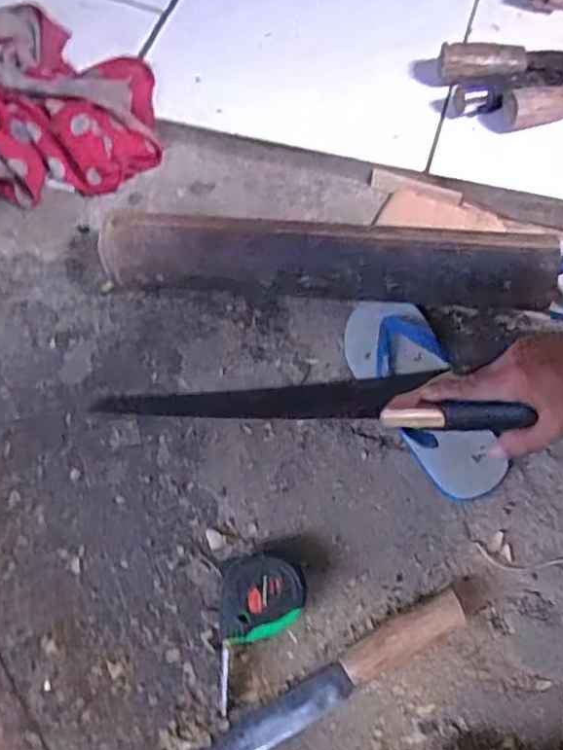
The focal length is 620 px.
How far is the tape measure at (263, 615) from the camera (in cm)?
57.5
